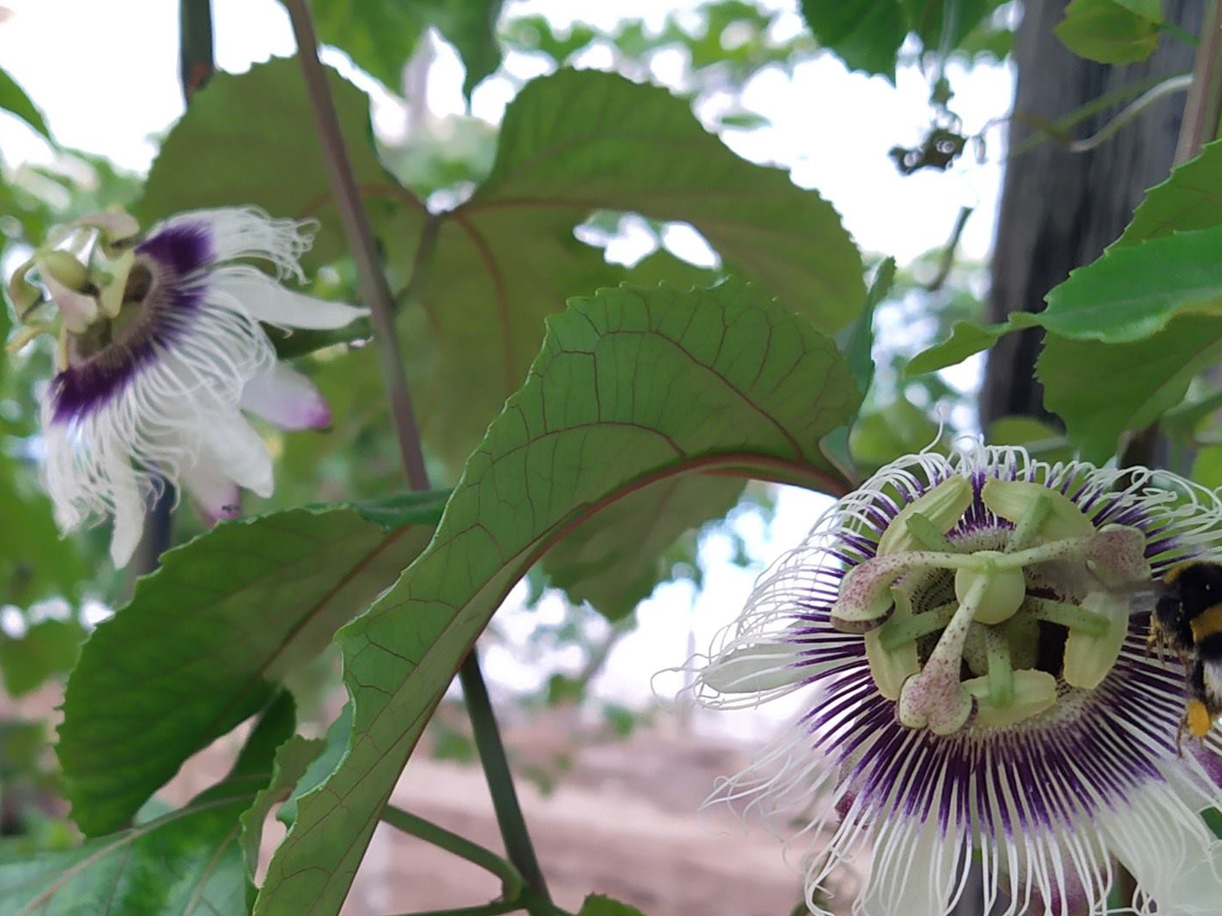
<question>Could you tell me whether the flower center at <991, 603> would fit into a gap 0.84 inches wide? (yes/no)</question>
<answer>no</answer>
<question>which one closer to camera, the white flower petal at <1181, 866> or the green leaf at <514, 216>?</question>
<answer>the white flower petal</answer>
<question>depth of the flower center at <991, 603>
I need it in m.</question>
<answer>0.232 metres</answer>
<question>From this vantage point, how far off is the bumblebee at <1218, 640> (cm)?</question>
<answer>22.8 centimetres</answer>
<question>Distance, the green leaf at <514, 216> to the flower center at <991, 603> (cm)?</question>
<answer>15.2 centimetres</answer>
